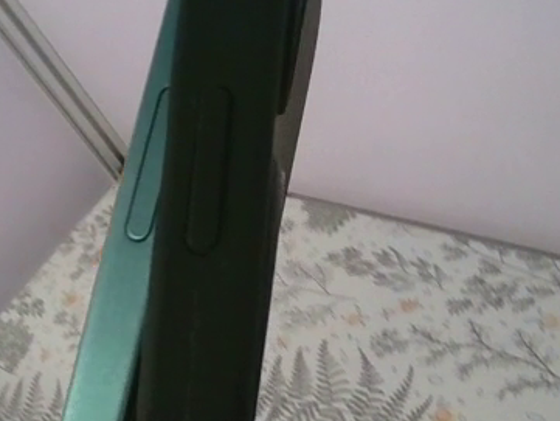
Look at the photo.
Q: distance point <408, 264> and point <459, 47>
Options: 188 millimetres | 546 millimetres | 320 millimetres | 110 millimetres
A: 188 millimetres
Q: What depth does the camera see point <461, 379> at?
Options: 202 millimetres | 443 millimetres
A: 443 millimetres
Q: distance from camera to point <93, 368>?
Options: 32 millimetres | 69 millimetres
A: 69 millimetres
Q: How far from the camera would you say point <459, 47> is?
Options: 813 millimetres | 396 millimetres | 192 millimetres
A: 396 millimetres
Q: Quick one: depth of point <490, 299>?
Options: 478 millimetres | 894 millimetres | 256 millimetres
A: 478 millimetres
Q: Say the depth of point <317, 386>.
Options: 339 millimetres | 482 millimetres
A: 482 millimetres
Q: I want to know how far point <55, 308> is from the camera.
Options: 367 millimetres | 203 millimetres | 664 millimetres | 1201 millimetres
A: 664 millimetres
